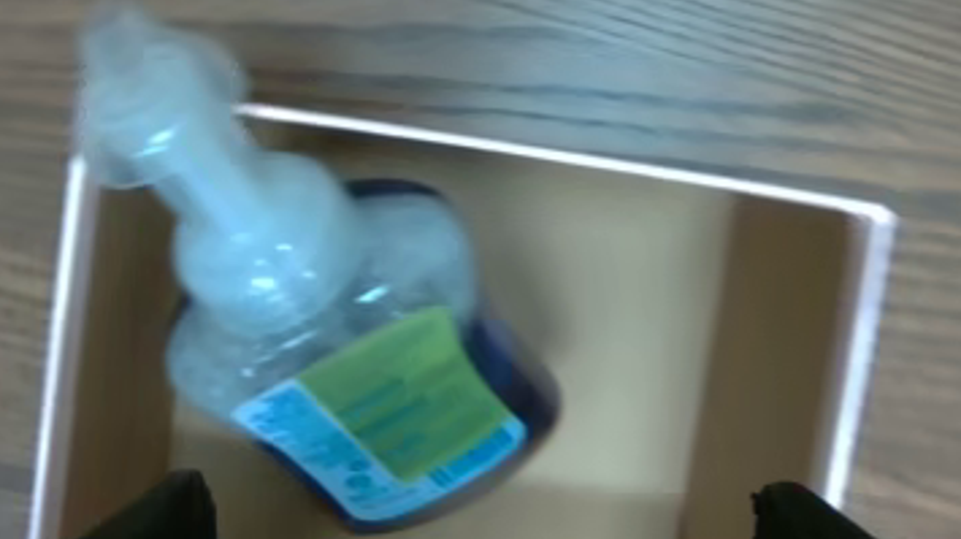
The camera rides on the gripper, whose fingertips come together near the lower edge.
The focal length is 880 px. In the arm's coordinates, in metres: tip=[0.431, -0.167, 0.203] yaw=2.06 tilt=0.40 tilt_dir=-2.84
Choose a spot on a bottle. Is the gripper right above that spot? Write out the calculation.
Bottle: pixel (337, 348)
Going straight down, the gripper lands at: (451, 318)
Gap right in the picture ≈ -0.026 m
Gap up in the picture ≈ -0.006 m
Picture right, in the arm's axes = (cos(yaw), sin(yaw)) = (cos(2.06), sin(2.06)) = (-0.470, 0.883)
Picture up, in the arm's axes = (-sin(yaw), cos(yaw)) = (-0.883, -0.470)
Move = gap right * picture right + gap up * picture up = -0.026 * (-0.470, 0.883) + (-0.006) * (-0.883, -0.470) = (0.018, -0.020) m
Target = tip + move = (0.431, -0.167) + (0.018, -0.020) = (0.449, -0.187) m
Distance to move = sqrt(0.018^2 + (-0.020)^2) = 0.027 m
Lined up (within 0.02 m)? 0.027 >= 0.02, so no
